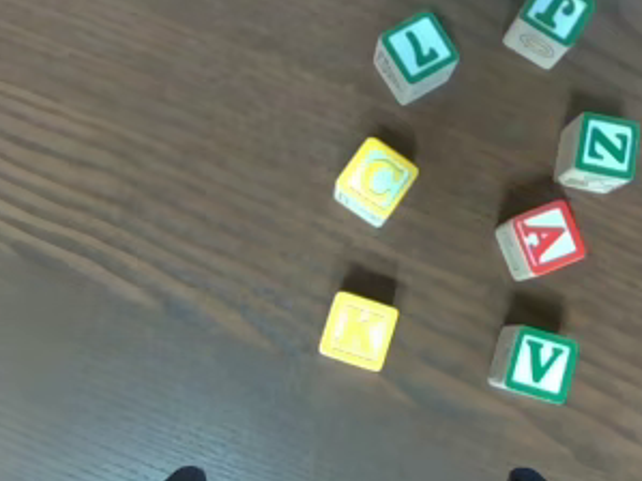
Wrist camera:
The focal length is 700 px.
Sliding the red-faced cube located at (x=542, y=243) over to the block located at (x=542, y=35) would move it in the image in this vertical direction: up.
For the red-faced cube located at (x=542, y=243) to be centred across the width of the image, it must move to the left.
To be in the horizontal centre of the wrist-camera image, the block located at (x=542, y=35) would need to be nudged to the left.
